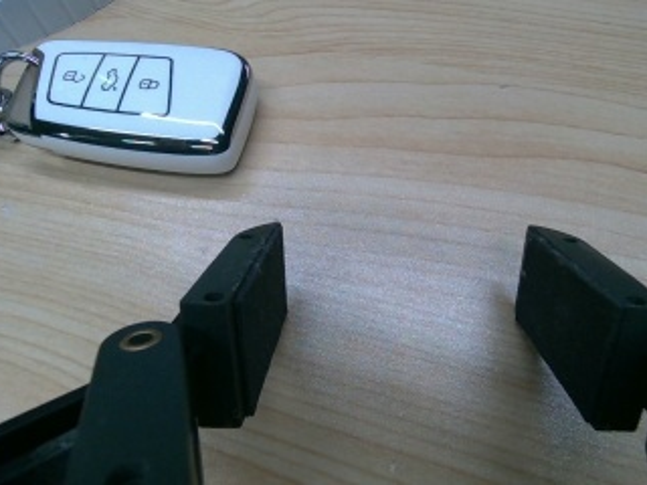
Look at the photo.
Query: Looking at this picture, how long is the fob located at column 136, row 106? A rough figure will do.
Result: 7 centimeters
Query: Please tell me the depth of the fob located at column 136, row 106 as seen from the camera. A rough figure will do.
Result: 12 centimeters
